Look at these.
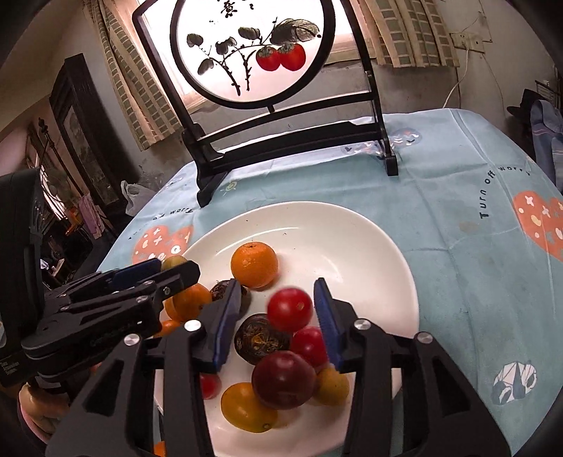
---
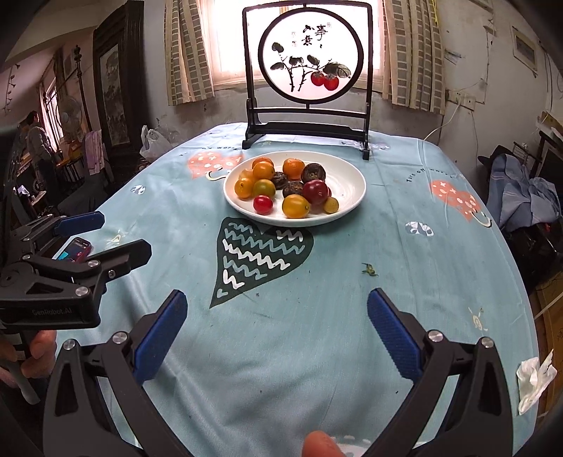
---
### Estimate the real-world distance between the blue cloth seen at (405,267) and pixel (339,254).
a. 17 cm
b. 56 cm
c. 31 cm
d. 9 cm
d. 9 cm

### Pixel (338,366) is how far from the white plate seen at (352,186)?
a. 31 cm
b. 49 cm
a. 31 cm

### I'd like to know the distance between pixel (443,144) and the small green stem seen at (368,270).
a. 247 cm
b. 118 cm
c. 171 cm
b. 118 cm

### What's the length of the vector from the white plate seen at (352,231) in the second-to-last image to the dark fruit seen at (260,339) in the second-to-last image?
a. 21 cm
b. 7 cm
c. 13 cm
c. 13 cm

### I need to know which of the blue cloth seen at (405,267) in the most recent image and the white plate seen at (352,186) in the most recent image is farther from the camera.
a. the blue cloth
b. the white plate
b. the white plate

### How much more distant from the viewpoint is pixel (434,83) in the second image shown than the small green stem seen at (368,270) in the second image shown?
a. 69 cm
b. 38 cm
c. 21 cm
b. 38 cm

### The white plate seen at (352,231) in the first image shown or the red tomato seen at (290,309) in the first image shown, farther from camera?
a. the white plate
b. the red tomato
a. the white plate

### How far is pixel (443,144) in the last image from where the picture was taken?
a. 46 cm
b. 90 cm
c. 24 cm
b. 90 cm

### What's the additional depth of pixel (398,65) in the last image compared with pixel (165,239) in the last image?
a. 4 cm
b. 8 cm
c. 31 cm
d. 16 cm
c. 31 cm

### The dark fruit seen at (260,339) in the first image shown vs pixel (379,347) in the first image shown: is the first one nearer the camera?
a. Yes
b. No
b. No

